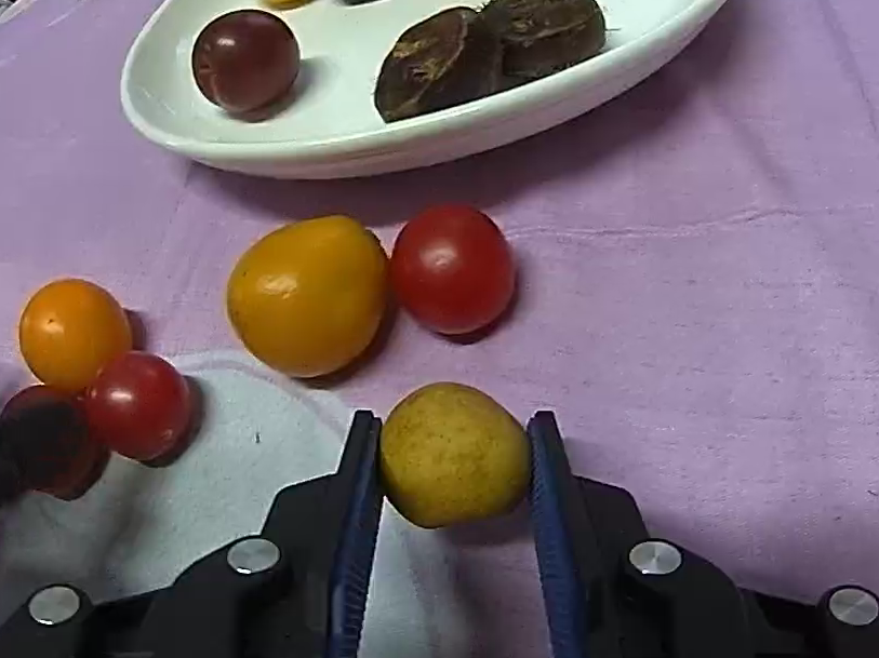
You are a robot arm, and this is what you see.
1. Quick one: tapping the yellow-orange fruit located at column 308, row 296 to move it farther from the small yellow fruit located at column 452, row 456. left or right side, as seen in the image?
right
2. If a divider were set up midway between the yellow-orange fruit located at column 308, row 296 and the small yellow fruit located at column 452, row 456, which compartment would the yellow-orange fruit located at column 308, row 296 end up in, from the camera's view: left or right?
left
3. If the photo were a map with north at the top, would the small yellow fruit located at column 452, row 456 be north of the yellow-orange fruit located at column 308, row 296?
no
